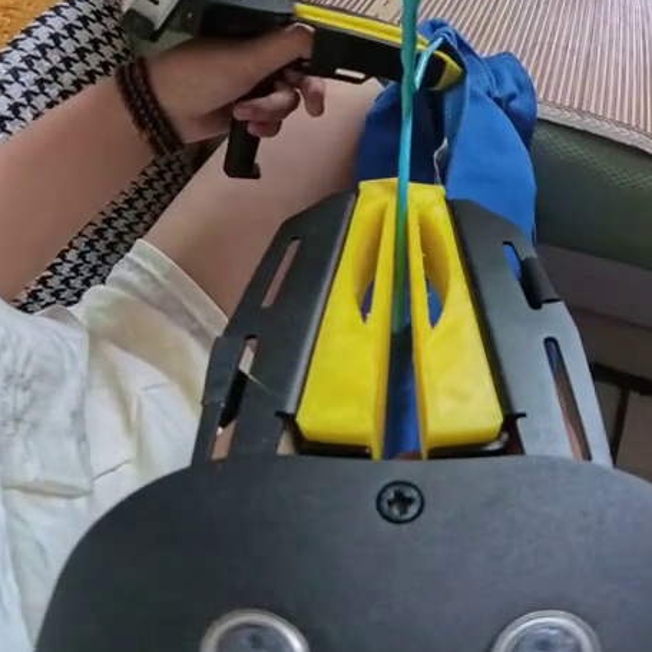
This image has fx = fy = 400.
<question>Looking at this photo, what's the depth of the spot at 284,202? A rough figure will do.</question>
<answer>about 39 centimetres</answer>
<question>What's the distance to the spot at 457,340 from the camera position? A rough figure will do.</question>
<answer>about 8 centimetres</answer>
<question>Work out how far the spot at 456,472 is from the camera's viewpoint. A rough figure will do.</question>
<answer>about 6 centimetres</answer>
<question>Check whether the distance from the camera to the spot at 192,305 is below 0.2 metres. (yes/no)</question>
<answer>no</answer>
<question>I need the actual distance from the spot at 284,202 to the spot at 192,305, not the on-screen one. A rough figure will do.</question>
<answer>about 14 centimetres</answer>
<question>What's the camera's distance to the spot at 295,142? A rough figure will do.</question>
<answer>about 40 centimetres</answer>
